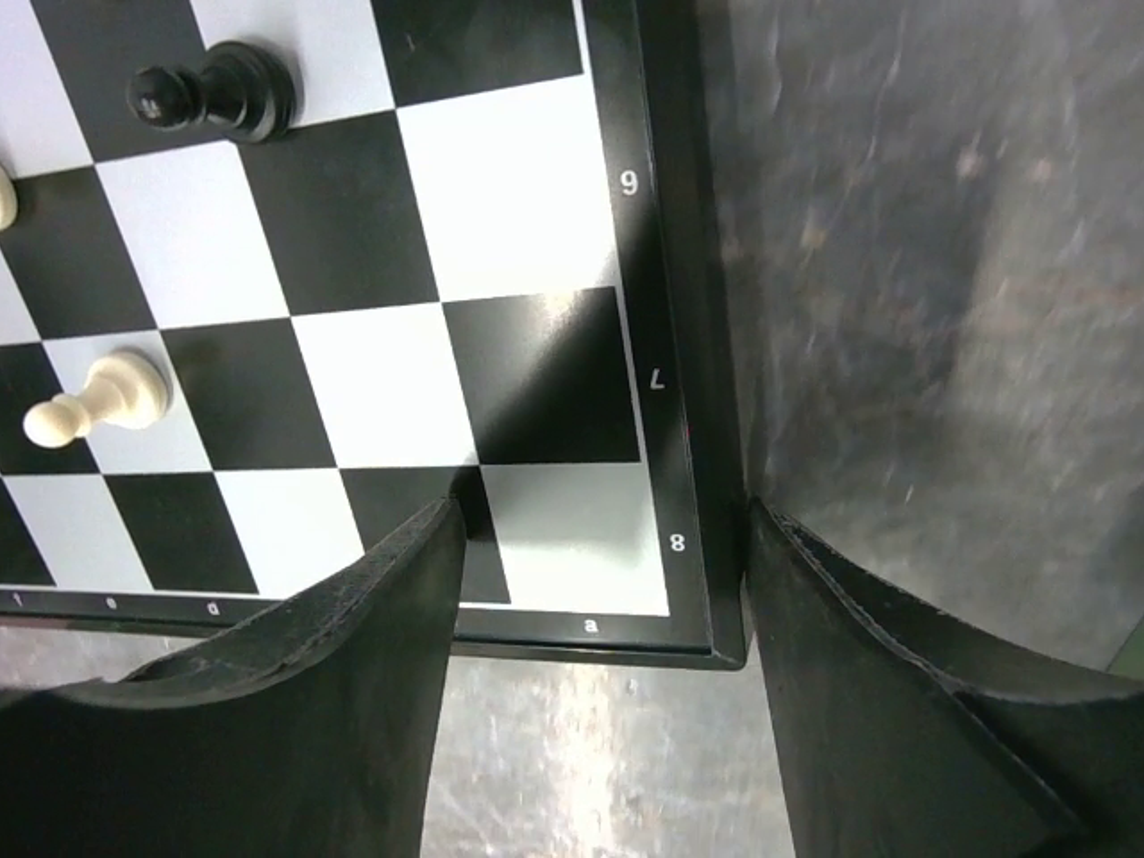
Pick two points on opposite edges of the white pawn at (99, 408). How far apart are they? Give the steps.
True size: about 2.6 cm
Endpoints: (43, 446), (156, 371)
Size in pixels = sqrt((156 - 43)^2 + (446 - 371)^2) = 136 px
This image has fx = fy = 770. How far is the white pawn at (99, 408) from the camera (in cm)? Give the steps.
Depth = focal length * true size / size in pixels = 770 * 2.6 / 136 = 14.7 cm
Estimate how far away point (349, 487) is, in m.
0.157
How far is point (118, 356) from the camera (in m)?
0.155
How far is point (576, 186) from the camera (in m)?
0.122
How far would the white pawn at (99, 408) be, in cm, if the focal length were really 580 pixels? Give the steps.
Depth = focal length * true size / size in pixels = 580 * 2.6 / 136 = 11.1 cm
